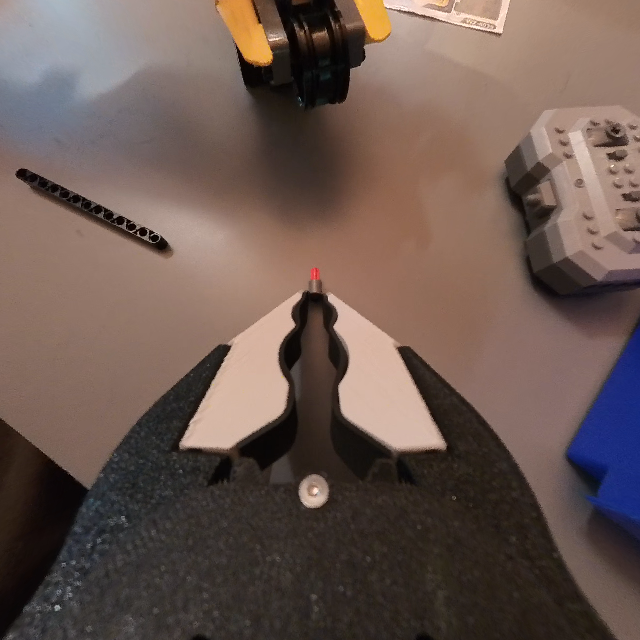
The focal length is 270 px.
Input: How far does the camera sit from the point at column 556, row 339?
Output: Around 154 mm
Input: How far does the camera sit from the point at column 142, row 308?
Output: Around 155 mm
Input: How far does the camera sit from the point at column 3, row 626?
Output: Around 122 mm
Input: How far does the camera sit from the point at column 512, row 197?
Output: Around 175 mm
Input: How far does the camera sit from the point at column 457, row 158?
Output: Around 181 mm
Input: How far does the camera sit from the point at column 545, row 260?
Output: Around 146 mm
